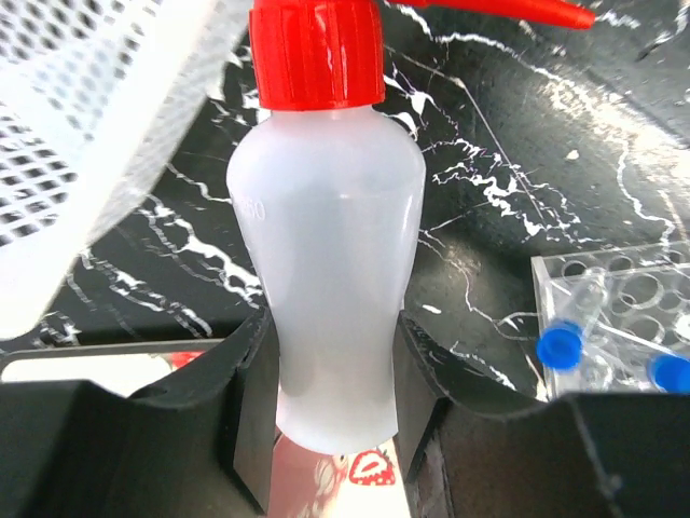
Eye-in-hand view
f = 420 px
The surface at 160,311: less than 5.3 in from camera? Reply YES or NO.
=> NO
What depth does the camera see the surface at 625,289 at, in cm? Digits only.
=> 19.5
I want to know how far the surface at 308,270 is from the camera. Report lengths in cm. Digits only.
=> 10.6
